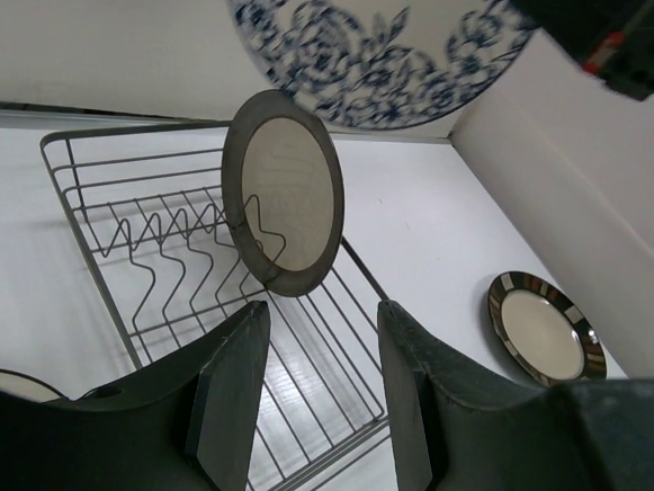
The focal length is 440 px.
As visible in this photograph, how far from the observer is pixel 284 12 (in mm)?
285

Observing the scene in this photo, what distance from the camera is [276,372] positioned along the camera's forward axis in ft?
1.562

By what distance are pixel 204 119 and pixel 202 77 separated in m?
0.077

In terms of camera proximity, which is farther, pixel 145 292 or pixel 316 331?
pixel 316 331

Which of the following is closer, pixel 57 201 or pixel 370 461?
pixel 370 461

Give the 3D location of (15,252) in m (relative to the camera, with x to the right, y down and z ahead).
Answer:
(-0.318, 0.008, 0.453)

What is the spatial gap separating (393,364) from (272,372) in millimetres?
390

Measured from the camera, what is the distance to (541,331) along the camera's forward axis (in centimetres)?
68.9

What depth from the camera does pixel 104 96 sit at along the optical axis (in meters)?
0.634

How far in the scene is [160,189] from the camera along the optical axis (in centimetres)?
58.1

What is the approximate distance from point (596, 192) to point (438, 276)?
1.167 ft

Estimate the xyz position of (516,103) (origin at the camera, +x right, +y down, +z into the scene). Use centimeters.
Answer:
(38.5, -29.0, 89.2)

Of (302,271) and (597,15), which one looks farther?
(302,271)

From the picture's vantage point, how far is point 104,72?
60.7 cm

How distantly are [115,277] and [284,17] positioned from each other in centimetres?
33.1

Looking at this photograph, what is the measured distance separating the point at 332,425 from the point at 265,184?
27.1 cm

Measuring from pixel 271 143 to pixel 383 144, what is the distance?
0.446 m

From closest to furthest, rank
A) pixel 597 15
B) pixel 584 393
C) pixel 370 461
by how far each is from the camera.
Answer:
pixel 584 393 → pixel 597 15 → pixel 370 461

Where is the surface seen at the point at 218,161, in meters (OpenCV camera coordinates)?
(-0.159, -0.123, 0.656)

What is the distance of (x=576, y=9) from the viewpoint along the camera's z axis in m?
0.223

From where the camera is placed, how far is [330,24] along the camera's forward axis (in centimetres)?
28.5

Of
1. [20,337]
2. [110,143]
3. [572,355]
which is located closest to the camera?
[20,337]

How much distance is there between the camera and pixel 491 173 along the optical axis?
3.175 ft
